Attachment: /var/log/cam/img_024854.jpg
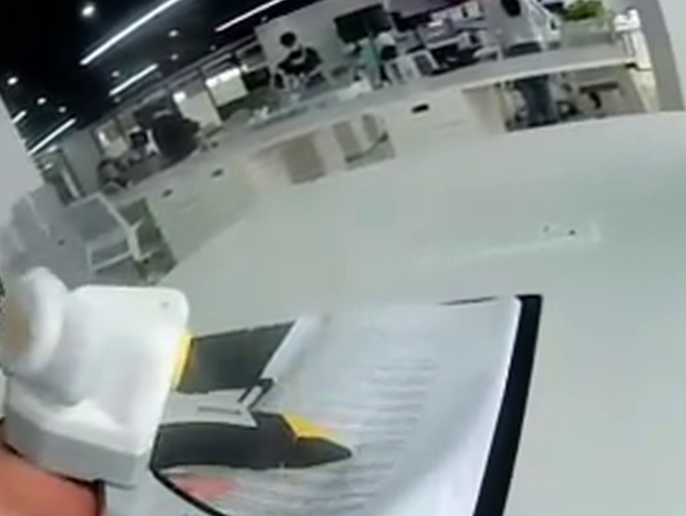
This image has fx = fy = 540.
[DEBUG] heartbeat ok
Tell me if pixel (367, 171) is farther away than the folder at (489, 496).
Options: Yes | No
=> Yes
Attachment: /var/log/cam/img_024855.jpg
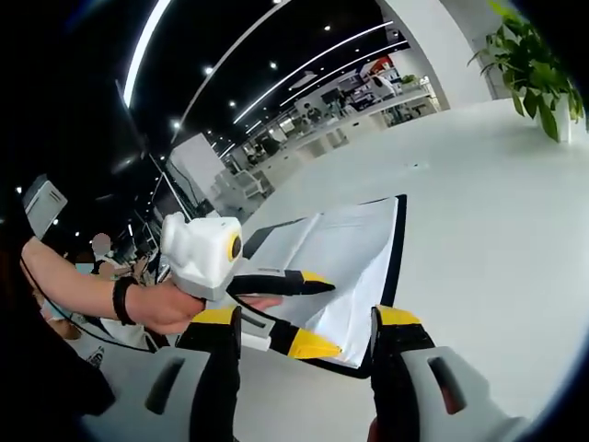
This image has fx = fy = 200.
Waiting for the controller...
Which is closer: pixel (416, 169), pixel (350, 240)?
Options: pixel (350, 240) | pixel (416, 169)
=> pixel (350, 240)
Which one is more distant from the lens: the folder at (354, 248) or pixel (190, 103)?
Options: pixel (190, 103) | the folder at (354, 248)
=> pixel (190, 103)
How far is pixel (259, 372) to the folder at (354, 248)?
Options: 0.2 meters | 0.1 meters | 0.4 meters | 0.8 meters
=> 0.2 meters
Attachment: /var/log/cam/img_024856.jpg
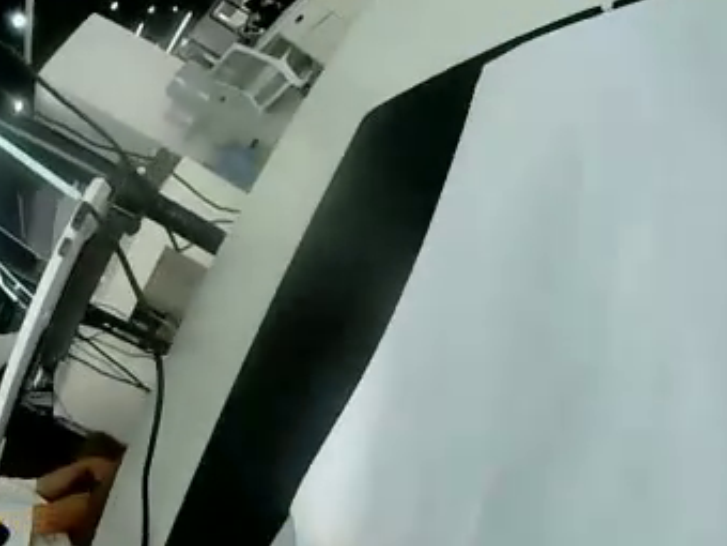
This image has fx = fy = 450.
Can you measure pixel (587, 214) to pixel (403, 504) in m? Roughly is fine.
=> 0.1 meters
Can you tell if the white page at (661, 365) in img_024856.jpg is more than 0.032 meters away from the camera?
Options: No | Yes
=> Yes
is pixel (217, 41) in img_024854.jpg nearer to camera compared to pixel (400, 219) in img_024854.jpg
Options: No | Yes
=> No
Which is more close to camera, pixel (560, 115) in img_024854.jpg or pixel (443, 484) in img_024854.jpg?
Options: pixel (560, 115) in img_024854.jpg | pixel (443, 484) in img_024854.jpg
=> pixel (443, 484) in img_024854.jpg
